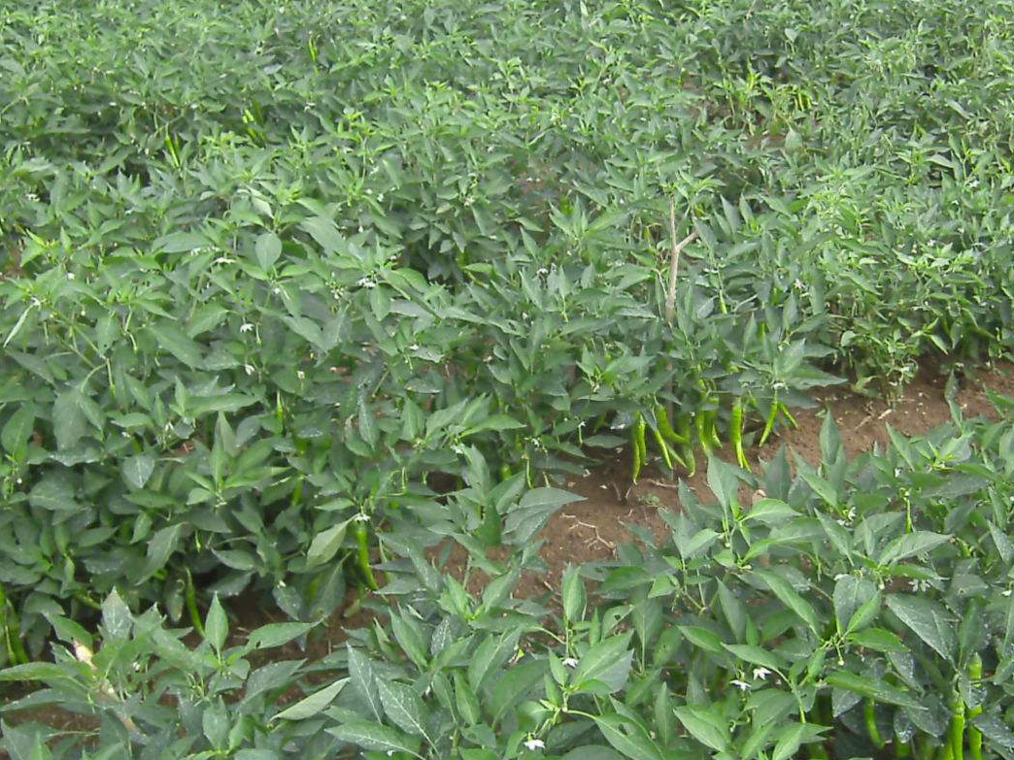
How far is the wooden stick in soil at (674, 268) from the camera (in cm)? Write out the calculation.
Opposite edges: (674, 203), (670, 321)
Physical span ≈ 31.7 cm
Span in pixels = √((674 − 670)² + (321 − 203)²) = 118 px
Focal length ≈ 1190 px
Distance = focal length × physical span ÷ span in pixels = 1190 × 31.7 ÷ 118 = 319.7 cm
